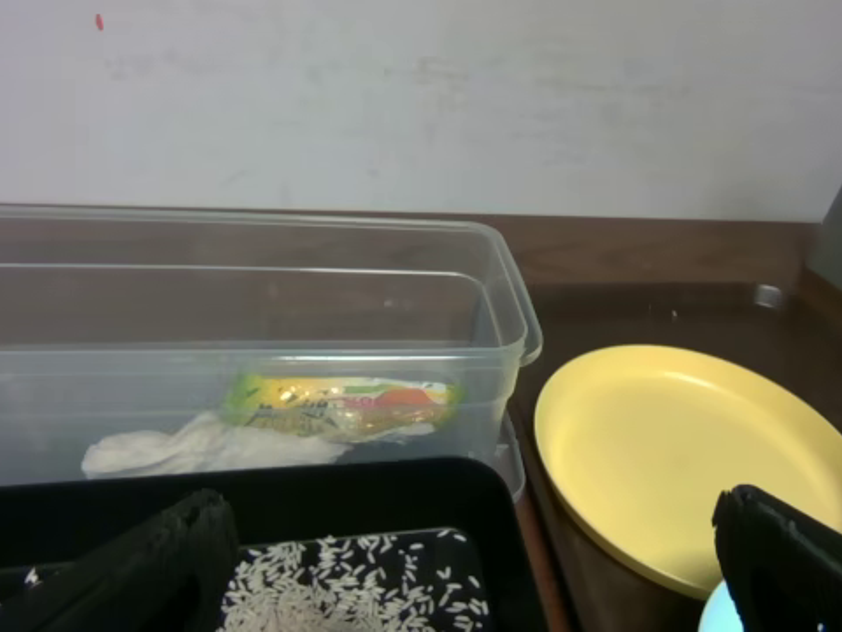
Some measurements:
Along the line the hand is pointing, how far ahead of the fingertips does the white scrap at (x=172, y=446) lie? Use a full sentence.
Along where the gripper points, the separation between its tips and the white scrap at (x=172, y=446) is 147 mm.
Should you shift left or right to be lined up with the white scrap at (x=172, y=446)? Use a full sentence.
The side of the gripper that the white scrap at (x=172, y=446) is on is the left.
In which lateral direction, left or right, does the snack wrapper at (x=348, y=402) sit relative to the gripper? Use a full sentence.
In this image, the snack wrapper at (x=348, y=402) sits on the gripper's left.
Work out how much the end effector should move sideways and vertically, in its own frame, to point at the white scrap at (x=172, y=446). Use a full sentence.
The alignment correction needed for the white scrap at (x=172, y=446) in the gripper's frame is 144 mm to the left and 104 mm down.
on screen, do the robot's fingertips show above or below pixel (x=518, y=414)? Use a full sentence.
The robot's fingertips appear below pixel (x=518, y=414) in the camera image.
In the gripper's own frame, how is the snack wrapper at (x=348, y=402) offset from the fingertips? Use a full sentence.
In the end effector's own frame, reaching the snack wrapper at (x=348, y=402) takes a move of 64 mm to the left, 99 mm down and 176 mm forward.
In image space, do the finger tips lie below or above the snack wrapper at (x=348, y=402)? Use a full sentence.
The finger tips appear below the snack wrapper at (x=348, y=402) in the 2D image.
